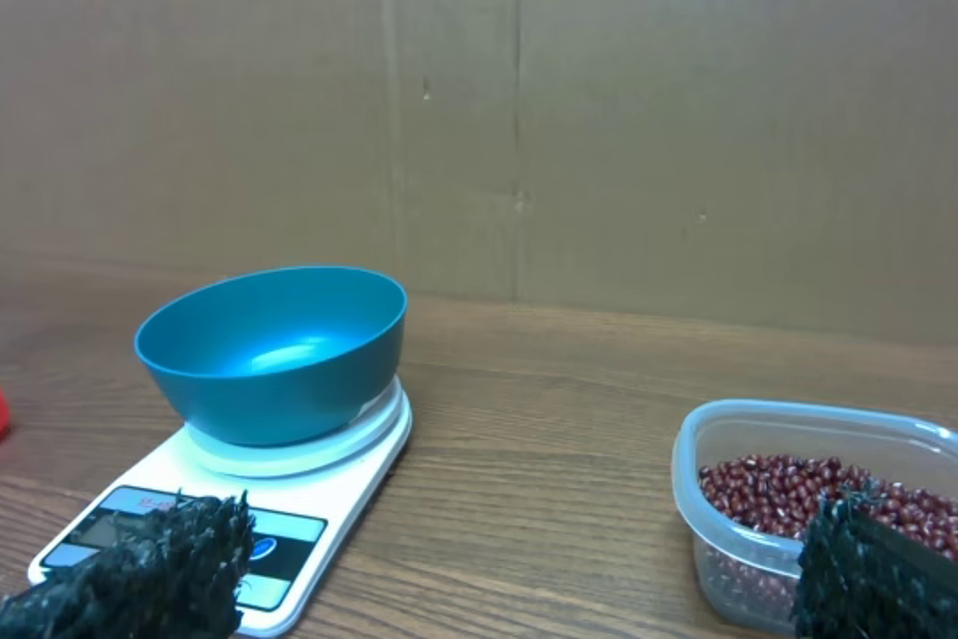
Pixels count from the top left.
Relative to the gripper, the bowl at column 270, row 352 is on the left.
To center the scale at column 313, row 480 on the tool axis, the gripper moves 13.3 centimetres to the left and 16.2 centimetres down.
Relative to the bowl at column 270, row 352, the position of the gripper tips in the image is lower.
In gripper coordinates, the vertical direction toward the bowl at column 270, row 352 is down.
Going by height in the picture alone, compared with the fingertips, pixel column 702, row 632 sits lower.
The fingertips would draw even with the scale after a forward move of 20.1 centimetres.
